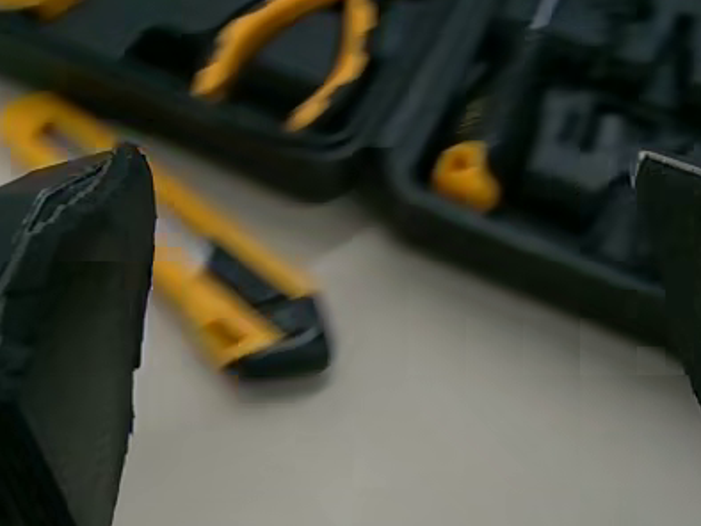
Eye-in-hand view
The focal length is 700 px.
The camera is separated from the spot at pixel (x=241, y=318) by 0.212 m.
The Euclidean distance from the spot at pixel (x=241, y=318) to the spot at pixel (x=73, y=279) measures 0.147 m.
The depth offset of the spot at pixel (x=235, y=272) relative to the spot at pixel (x=73, y=279) is 0.154 m.
From where the picture was taken, the spot at pixel (x=527, y=103) is about 0.249 m away.
The camera sees the spot at pixel (x=337, y=38) at a depth of 0.259 m.
The Euclidean distance from the spot at pixel (x=527, y=103) to the spot at pixel (x=235, y=272) measures 0.120 m.
